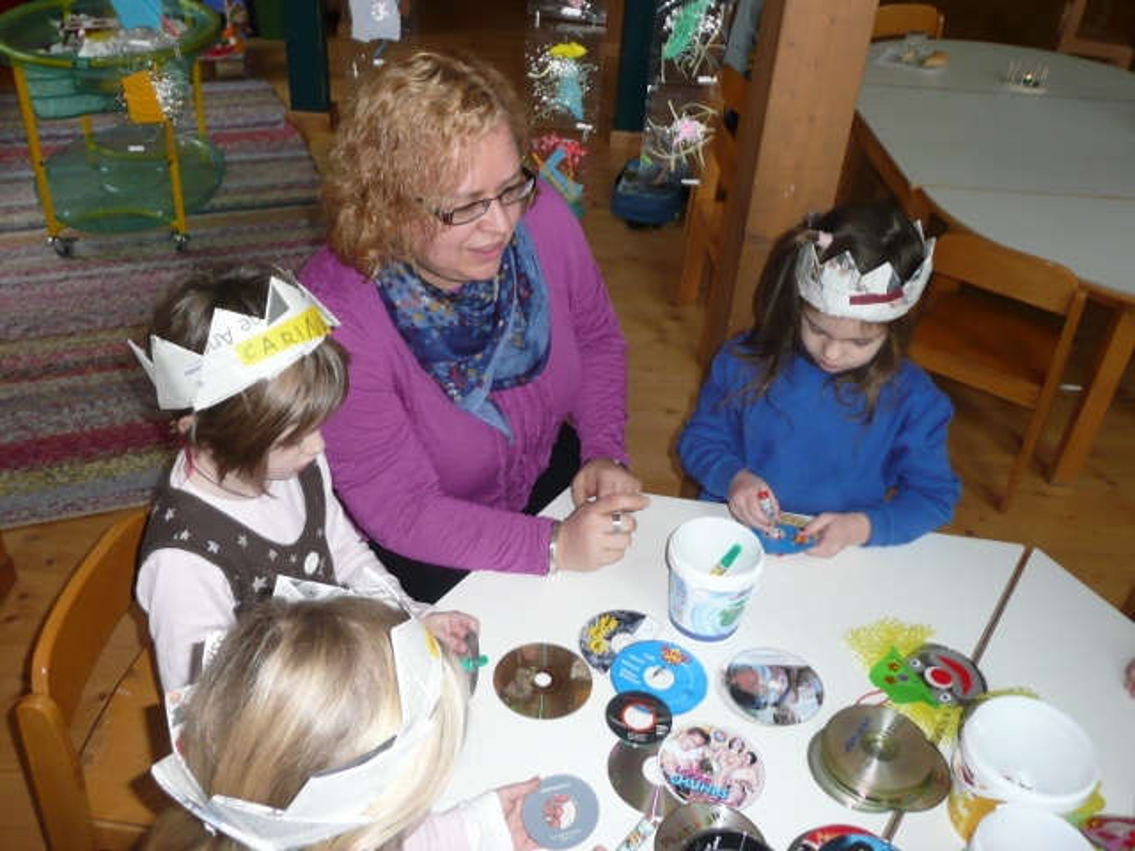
Q: What's the camera-distance offset of the blue patterned scarf at (476, 328) beyond the white plastic bucket at (1020, 761)? (Unit: centimeters) Number only.
A: 46
Q: What's the camera-distance offset of point (506, 344) beyond the paper crown at (238, 350)? (Unit: centimeters) Number only.
A: 40
Q: Need depth of the child wearing paper crown at (245, 461) from the camera. (Unit: centimeters) Number only.
A: 172
Q: What is the distance between the camera and point (621, 708)? (Unit: centimeters) Number only.
A: 167
Q: Looking at this photo, what's the depth of point (529, 550)? (Unit: centimeters) Number only.
A: 184
Q: So is point (277, 396) further from the camera than 200 cm, would you say?
A: No
Q: So how far is the white plastic bucket at (1020, 761) from the paper crown at (238, 350)? (Unit: centimeters) Number only.
A: 91
